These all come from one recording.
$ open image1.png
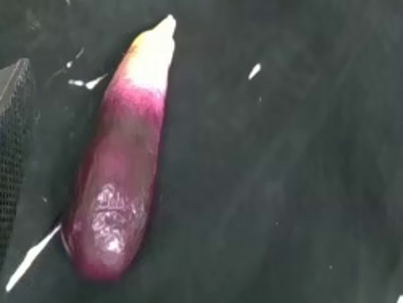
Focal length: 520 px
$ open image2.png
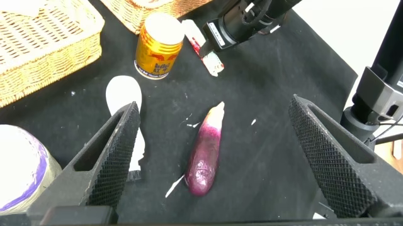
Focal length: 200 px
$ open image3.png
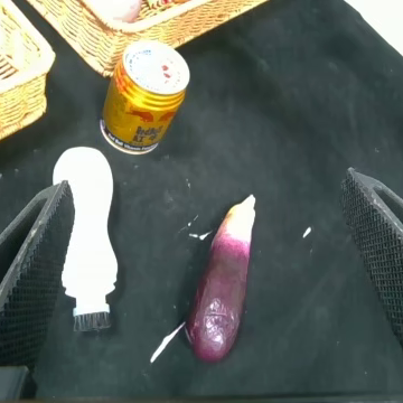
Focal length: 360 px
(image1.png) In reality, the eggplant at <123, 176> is three centimetres wide.
